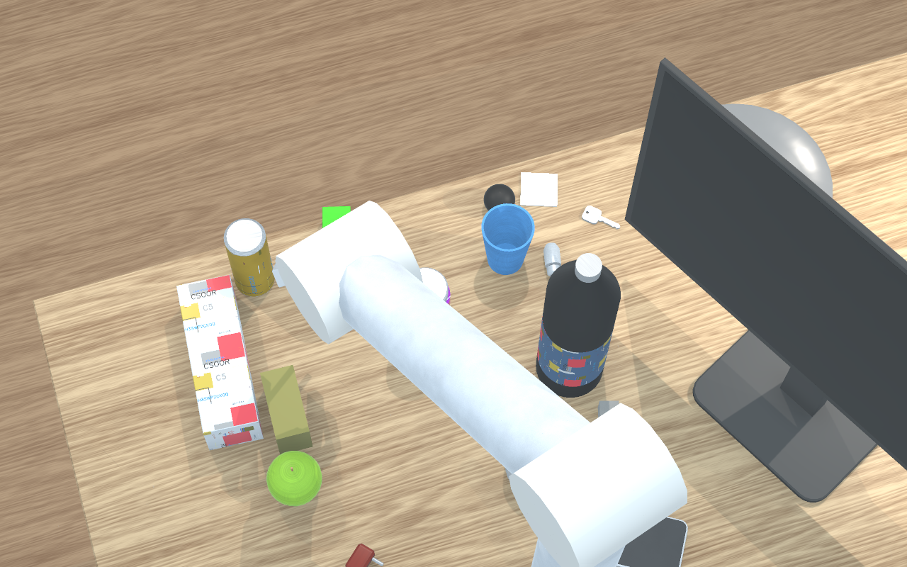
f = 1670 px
1. How far does the camera sit from the box at pixel 219,363, in cm? Digits only.
211
2. How far from the camera would you say the spot at 722,280 is, in cm? Digits only.
205
3. Please compute the straight-line distance between the plug at pixel 552,257 and the box at pixel 219,363. (Unit: cm) Digits only.
46
4. Determine whether the can at pixel 249,256 is located at a distance greater than 500 cm from the camera. (yes/no)
no
5. How far is the monitor at pixel 777,292 from me, looking through this camera, in cm? Digits only.
196
6. Which one is deeper in the image, the spot at 481,388 or the plug at pixel 552,257?
plug at pixel 552,257
7. The spot at 583,369: more than 260 cm from the lens or not? (yes/no)
no
8. hey which is further back, the spot at 66,154 or the spot at 804,522
spot at 66,154
